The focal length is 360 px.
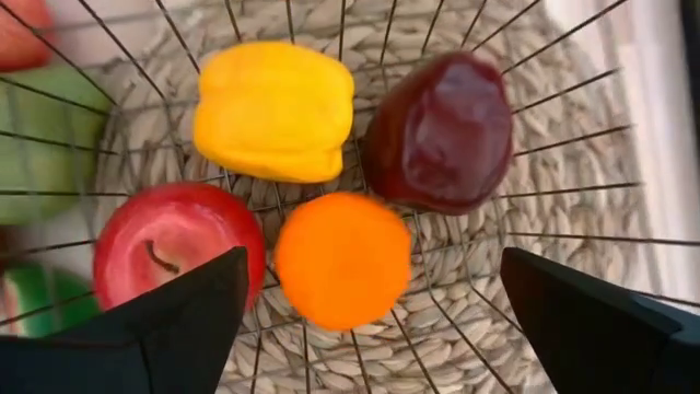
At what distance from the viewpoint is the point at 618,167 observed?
0.257 meters

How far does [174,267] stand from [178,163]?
9.6 centimetres

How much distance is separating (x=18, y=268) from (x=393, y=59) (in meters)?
0.257

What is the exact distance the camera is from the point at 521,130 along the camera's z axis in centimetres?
25.0

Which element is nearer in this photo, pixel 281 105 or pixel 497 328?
pixel 281 105

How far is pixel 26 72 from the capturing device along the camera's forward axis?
193 mm

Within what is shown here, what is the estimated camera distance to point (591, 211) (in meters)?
0.253

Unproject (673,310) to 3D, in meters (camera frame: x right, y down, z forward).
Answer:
(0.062, 0.021, 0.066)

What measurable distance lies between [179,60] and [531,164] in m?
0.248

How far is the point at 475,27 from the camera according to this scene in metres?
0.247

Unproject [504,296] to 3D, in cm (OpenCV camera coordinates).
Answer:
(10.9, 6.7, 24.3)

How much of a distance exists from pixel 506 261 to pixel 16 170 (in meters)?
0.244

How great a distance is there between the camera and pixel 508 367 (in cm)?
24.1

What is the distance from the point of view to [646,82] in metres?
0.268

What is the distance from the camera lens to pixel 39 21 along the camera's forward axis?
19.6cm

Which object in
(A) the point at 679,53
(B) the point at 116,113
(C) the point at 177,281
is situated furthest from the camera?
(A) the point at 679,53

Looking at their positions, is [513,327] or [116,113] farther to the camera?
[513,327]

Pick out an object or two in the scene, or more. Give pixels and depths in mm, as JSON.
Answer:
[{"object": "yellow pepper", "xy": [273, 109], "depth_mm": 161}, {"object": "dark red apple", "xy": [444, 130], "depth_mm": 169}]
